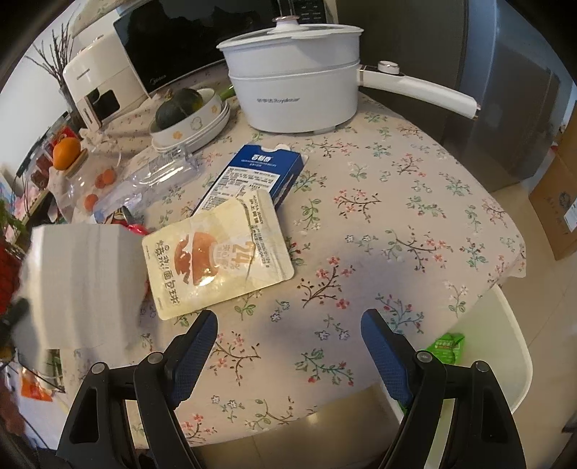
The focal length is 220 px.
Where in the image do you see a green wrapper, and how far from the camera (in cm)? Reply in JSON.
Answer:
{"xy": [445, 346], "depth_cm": 33.2}

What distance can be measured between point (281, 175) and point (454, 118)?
1.358 feet

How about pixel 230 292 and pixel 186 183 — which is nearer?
pixel 230 292

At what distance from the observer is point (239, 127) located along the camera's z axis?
1.223 ft

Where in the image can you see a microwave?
(202, 40)

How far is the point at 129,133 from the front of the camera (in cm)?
41.4

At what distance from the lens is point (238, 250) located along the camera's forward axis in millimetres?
207

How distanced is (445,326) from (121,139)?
2.512 ft

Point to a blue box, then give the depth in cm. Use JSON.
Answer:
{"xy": [252, 173], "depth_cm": 26.3}

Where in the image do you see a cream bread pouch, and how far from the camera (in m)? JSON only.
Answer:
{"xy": [216, 260], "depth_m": 0.204}

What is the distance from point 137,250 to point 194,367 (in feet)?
0.674

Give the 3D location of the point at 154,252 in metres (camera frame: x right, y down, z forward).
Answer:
(-0.145, -0.001, 0.206)

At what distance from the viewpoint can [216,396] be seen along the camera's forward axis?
0.573ft

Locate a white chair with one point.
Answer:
(505, 346)

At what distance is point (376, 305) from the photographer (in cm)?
19.3

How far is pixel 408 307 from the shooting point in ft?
0.609

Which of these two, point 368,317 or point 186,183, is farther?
point 186,183

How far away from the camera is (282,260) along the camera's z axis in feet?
0.701

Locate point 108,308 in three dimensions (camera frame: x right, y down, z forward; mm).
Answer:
(-192, 58, 172)

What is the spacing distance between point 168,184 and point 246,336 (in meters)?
0.277

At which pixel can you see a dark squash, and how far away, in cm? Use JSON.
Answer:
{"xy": [171, 112], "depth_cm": 29.4}

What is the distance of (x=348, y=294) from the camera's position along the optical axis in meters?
0.203

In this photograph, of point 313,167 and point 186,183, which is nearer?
point 313,167
